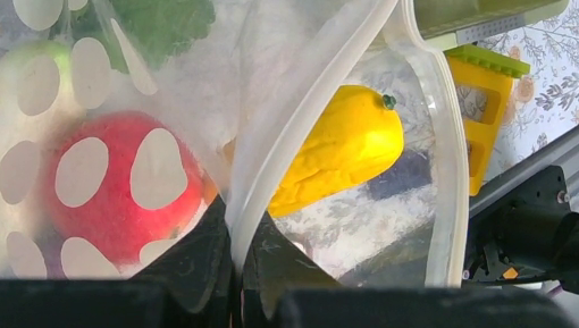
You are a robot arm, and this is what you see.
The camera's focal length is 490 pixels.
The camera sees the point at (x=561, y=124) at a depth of 22.8 inches.
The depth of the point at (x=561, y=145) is 22.9 inches.
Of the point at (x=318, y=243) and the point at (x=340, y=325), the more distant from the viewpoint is the point at (x=318, y=243).
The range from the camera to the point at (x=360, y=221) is 17.0 inches.
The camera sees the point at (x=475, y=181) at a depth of 19.2 inches.
